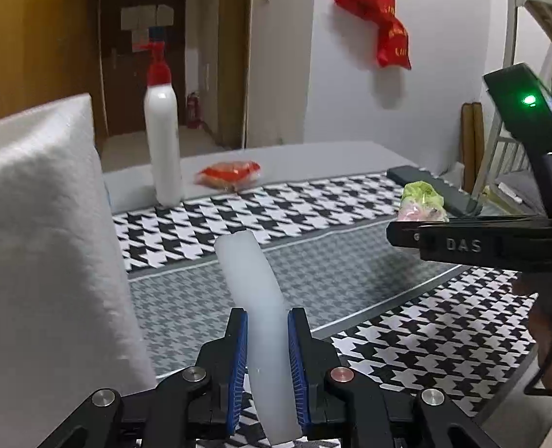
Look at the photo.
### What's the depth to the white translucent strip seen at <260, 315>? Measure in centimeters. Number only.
12.6

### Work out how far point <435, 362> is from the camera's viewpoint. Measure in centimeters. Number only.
18.5

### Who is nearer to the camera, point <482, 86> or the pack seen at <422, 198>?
pack seen at <422, 198>

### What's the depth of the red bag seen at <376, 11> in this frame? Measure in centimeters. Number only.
109.5

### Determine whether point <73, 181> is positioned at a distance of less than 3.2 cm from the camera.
No

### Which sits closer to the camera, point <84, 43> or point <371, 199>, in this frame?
point <371, 199>

